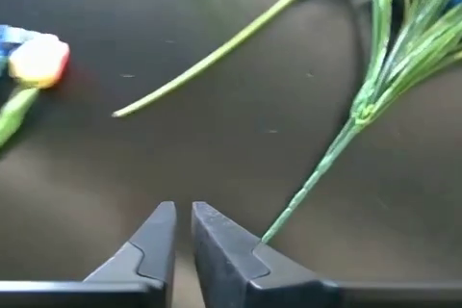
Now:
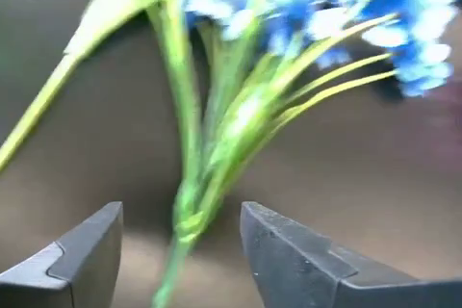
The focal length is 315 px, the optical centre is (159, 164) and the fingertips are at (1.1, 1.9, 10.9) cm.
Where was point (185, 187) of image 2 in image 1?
[368, 85]
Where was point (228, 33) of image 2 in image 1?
out of view
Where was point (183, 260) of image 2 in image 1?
[353, 136]
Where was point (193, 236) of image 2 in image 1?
[368, 120]
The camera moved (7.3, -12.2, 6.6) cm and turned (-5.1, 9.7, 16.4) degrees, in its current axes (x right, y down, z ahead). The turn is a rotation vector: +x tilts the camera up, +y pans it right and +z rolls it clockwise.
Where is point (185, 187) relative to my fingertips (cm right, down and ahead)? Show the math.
Match in image 1: (368, 85)
Lens distortion: small
Without the rotation = (368, 85) rotated by (5.1, -9.7, -16.4) degrees = (272, 17)
Shift in y = 17 - 187 = -170 px
Pixels from centre = 17 - 164 = -147 px
Depth = (focal length × move down - pixels from centre × move ahead) / shift = (315 × (-12.2) - (-147) × 6.6) / (-170) = (-3843 - (-970.2)) / (-170) = -2872.8 / (-170) = 16.9 cm
Right of the camera = (x - centre x) × depth / focal length = (185 - 159) × 16.9 / 315 = 1.4 cm
Down from the camera = (y - centre y) × depth / focal length = (187 - 164) × 16.9 / 315 = 1.2 cm
Offset = (right, down, depth) - fingertips = (1.4, 1.2, 16.9) - (1.1, 1.9, 10.9) = (0.3, -0.7, 6.0) cm
If I closed now, would that point be between the fingertips? no
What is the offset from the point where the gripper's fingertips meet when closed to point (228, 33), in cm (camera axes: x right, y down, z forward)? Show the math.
Match in image 1: out of view, so can't triangulate
Estimated depth ≈ 16.0 cm
Right of the camera = (x - centre x) × depth / focal length = (228 - 159) × 16.0 / 315 = 3.5 cm
Down from the camera = (y - centre y) × depth / focal length = (33 - 164) × 16.0 / 315 = -6.7 cm
Offset = (right, down, depth) - fingertips = (3.5, -6.7, 16.0) - (1.1, 1.9, 10.9) = (2.4, -8.6, 5.1) cm
If I closed now, would that point be between the fingertips? no
